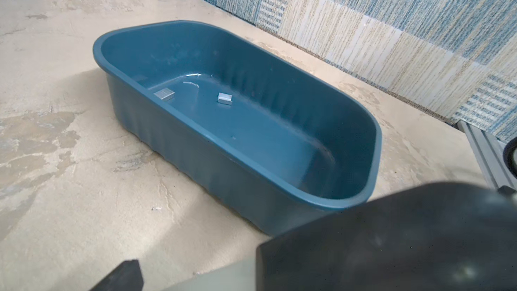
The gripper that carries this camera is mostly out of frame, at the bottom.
Input: left or right of the gripper, the blue tub at (x=282, y=152)?
Output: right
Input: Tell me whether the jaws would still fall short of the blue tub at (x=282, y=152) once pushed 10 inches along their axis. Yes or no?
Output: no
